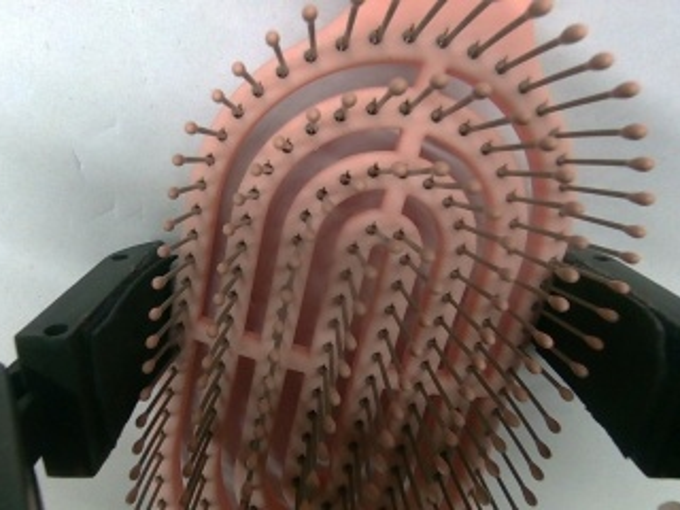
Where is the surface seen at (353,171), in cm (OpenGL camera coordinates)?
(0.2, 1.3, -7.0)

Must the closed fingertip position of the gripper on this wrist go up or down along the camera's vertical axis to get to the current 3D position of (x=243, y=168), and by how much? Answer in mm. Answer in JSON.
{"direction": "up", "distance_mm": 20}

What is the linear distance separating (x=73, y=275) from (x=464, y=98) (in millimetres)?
83

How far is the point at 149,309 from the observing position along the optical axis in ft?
0.243

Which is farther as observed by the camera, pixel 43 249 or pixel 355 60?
pixel 43 249

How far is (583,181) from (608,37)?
0.027m

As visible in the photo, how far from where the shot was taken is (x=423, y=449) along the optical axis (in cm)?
8.4

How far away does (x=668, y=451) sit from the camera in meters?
0.069

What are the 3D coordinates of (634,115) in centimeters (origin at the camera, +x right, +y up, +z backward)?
(5.7, 2.7, -9.2)

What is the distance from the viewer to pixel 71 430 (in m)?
0.061

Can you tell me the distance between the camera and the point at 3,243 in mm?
91

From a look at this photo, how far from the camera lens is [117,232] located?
0.301ft

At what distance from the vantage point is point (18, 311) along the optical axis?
0.094 metres

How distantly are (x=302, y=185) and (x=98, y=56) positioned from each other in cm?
4.8

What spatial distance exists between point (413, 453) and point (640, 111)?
0.256 ft

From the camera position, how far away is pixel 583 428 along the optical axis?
0.314ft

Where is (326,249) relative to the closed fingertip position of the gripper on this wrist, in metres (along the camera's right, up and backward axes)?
(-0.005, 0.007, 0.038)

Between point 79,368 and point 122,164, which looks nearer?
point 79,368

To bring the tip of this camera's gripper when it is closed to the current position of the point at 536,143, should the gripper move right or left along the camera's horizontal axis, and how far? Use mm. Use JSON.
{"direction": "right", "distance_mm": 28}

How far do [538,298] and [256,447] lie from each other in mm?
56

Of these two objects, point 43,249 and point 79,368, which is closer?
point 79,368

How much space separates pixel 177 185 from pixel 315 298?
0.120 ft

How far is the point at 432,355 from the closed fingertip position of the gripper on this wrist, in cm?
3.7

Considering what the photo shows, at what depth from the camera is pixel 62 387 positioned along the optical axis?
0.194ft

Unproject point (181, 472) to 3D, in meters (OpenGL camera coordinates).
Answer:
(-0.030, -0.041, -0.084)
